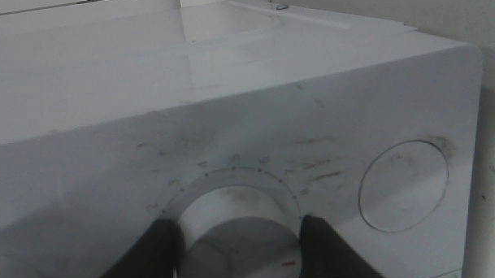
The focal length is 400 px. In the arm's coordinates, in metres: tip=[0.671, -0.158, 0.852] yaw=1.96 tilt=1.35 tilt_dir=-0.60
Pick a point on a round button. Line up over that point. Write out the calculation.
Round button: at (403, 184)
Spot straight below the gripper: (235, 247)
Offset right in the image: about -0.009 m, after correcting for the viewing angle (in raw pixels, the point is right of the landing spot)
Offset up in the image: about -0.006 m, after correcting for the viewing angle (in raw pixels, the point is above the landing spot)
Image right, in the arm's axes = (cos(yaw), sin(yaw)) = (cos(1.96), sin(1.96)) = (-0.379, 0.925)
Image up, in the arm's axes = (-sin(yaw), cos(yaw)) = (-0.925, -0.379)
Move = offset right * image right + offset up * image up = -0.009 * (-0.379, 0.925) + (-0.006) * (-0.925, -0.379) = (0.009, -0.006) m
Target = tip + move = (0.671, -0.158) + (0.009, -0.006) = (0.680, -0.164) m
Length of the move = sqrt(0.009^2 + (-0.006)^2) = 0.011 m
Lined up already (within 0.02 m)? 0.011 < 0.02, so yes
